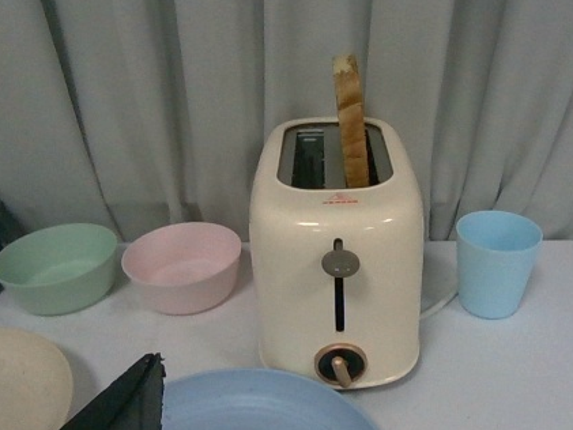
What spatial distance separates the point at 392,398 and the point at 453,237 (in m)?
0.250

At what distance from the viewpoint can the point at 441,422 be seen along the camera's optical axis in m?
0.401

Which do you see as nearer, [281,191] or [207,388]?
[281,191]

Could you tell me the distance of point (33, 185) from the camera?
604 mm

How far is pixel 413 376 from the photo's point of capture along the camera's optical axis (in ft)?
1.461

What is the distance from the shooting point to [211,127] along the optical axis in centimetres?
54.4

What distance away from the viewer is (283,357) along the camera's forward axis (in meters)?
0.418

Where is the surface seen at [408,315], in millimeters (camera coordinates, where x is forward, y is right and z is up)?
(397, 91, -75)

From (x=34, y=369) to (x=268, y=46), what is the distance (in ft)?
1.128

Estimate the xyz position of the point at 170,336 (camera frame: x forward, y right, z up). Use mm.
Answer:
(508, -107, -114)

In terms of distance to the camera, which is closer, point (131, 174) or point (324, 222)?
point (324, 222)

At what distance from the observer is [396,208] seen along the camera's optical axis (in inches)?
14.51

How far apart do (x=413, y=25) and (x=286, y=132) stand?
0.485 ft

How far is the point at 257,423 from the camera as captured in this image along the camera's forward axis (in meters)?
0.405

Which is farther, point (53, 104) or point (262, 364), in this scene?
point (53, 104)

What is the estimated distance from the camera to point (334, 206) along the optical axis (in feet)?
1.218

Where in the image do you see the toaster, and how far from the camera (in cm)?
[339, 261], 35.0 cm

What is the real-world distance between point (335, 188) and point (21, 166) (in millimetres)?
361
